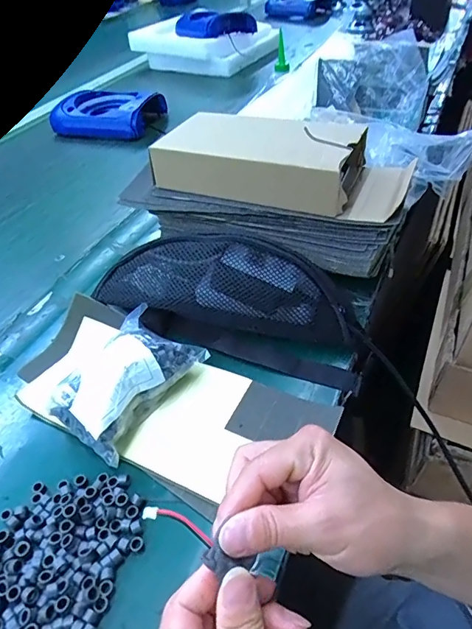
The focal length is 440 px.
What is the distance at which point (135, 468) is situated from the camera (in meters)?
0.378

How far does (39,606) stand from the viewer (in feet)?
0.985

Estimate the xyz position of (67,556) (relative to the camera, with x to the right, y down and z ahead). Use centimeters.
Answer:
(-12.5, 17.9, 32.3)

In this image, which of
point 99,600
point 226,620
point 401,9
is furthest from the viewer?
point 401,9

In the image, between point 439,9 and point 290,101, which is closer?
point 290,101

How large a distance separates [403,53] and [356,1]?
798 millimetres

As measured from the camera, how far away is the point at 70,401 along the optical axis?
1.250 ft

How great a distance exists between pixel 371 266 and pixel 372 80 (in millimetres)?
428

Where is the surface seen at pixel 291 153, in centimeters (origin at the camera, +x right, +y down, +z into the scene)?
(6.4, -18.5, 50.0)

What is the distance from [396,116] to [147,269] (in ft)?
1.786

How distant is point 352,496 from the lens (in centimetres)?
23.3

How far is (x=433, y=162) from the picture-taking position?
63.6cm

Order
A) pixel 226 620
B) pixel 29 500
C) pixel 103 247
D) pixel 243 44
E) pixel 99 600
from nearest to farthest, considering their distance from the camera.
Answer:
pixel 226 620, pixel 99 600, pixel 29 500, pixel 103 247, pixel 243 44

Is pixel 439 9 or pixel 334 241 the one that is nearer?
pixel 334 241

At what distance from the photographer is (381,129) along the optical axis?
1.870 ft

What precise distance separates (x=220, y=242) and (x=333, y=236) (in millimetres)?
135

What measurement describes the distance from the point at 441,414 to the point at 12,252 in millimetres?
657

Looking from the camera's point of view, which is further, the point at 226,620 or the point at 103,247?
the point at 103,247

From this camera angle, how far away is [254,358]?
45.9 centimetres

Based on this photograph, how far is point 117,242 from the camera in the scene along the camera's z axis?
0.632 meters

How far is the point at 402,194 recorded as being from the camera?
17.40 inches

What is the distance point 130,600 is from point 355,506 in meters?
0.189

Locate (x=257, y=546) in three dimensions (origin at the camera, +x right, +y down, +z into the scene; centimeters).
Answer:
(1.1, 12.0, 22.4)
